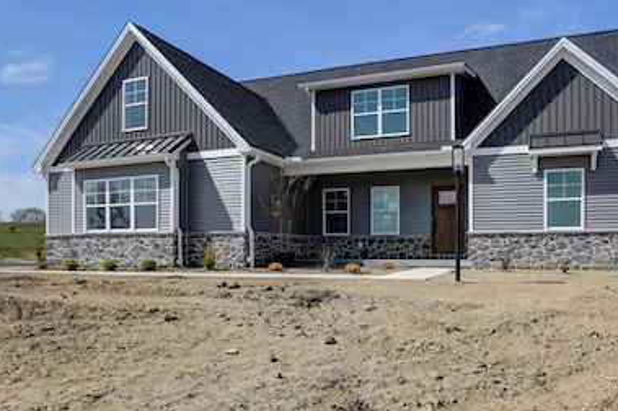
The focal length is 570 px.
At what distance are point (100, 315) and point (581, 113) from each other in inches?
507

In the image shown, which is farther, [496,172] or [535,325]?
[496,172]

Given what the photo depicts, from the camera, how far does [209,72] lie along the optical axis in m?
20.4

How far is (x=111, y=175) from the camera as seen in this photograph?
18069mm

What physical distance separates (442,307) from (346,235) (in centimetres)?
1133

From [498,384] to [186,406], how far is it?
2399 millimetres

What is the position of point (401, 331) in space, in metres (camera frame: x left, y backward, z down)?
(-1.02, -6.21, 1.40)

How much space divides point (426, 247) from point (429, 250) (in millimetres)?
143

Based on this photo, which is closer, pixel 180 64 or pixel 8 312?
pixel 8 312

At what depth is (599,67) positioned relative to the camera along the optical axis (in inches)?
573

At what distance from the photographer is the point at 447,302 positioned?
793 cm

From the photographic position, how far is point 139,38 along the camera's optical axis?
18165mm

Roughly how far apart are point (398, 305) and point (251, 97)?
15.1 metres

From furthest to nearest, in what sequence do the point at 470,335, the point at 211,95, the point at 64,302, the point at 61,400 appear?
the point at 211,95
the point at 64,302
the point at 470,335
the point at 61,400

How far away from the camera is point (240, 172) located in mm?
16510

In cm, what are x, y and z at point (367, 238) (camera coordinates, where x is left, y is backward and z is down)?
(-191, -1853, 111)

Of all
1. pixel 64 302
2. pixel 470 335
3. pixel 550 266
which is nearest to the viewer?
pixel 470 335

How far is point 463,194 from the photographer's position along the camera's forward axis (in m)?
17.7

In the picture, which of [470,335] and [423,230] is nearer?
[470,335]

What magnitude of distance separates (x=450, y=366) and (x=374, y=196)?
45.7 feet

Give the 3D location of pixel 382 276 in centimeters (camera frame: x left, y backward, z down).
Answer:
(-158, -1220, 154)

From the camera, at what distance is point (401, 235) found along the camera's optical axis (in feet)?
59.7

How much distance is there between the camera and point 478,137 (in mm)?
15738
